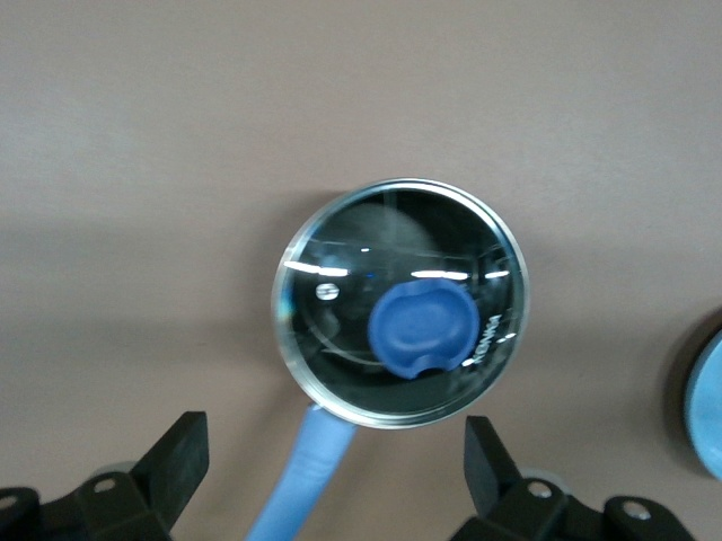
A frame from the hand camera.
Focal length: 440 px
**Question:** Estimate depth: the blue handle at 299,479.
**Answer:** Roughly 29.9 cm.

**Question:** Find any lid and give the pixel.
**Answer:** 340,317

